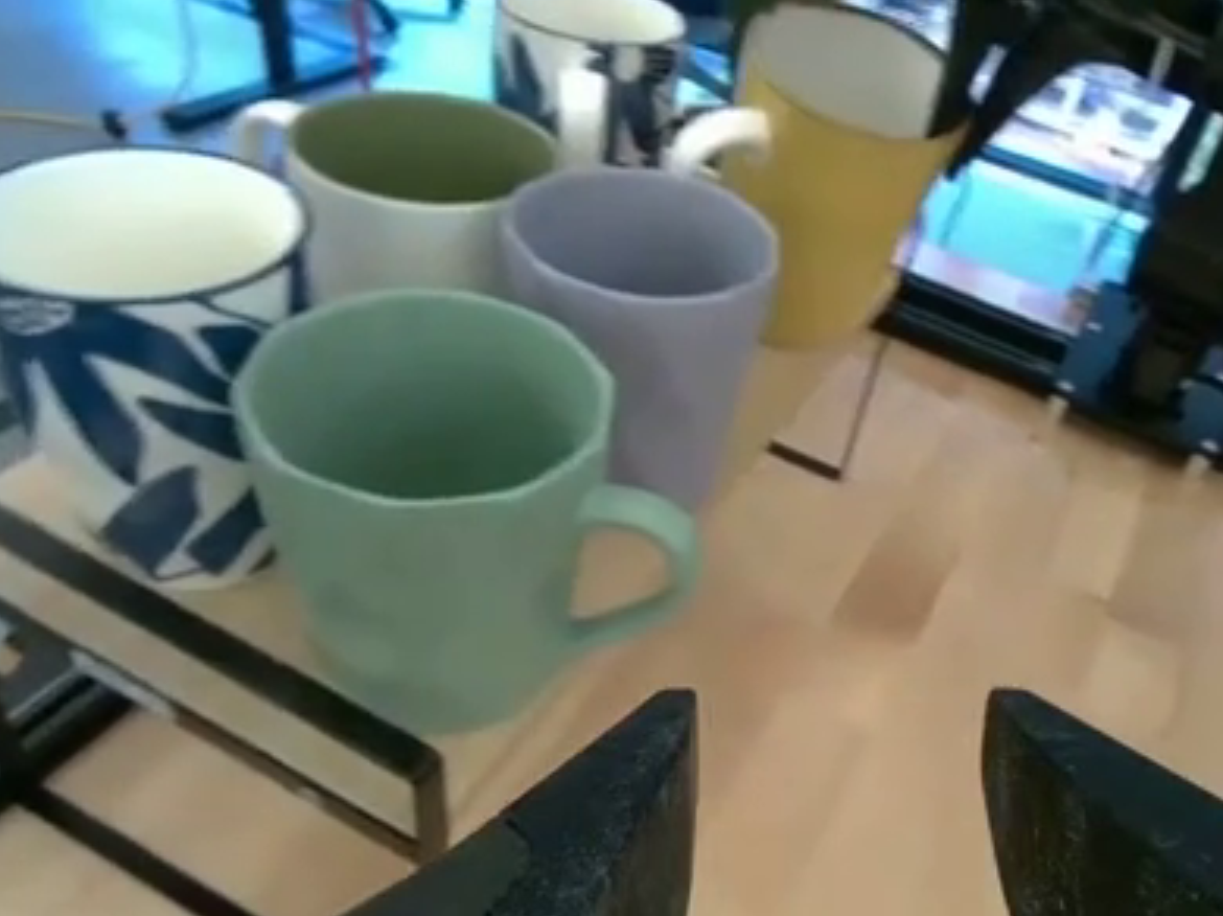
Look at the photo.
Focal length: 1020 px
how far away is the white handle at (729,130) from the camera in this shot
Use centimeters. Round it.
40

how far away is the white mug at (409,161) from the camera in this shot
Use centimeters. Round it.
38

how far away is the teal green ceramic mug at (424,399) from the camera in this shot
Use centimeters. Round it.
28

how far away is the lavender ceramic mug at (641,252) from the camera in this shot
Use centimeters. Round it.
36

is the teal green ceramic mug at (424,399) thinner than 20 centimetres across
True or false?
True.

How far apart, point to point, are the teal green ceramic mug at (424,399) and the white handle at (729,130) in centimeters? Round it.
19

